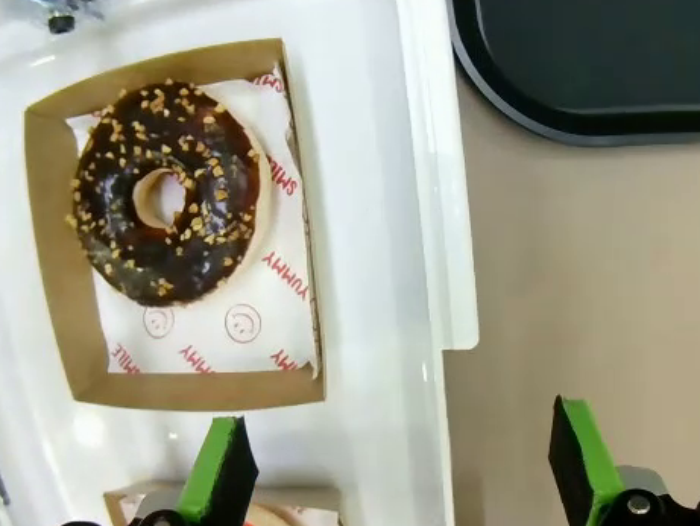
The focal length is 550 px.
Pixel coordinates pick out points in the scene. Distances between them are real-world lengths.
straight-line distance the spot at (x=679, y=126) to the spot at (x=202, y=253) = 20.7 cm
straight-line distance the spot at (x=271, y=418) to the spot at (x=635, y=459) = 18.2 cm
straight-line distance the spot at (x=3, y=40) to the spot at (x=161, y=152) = 12.8 cm
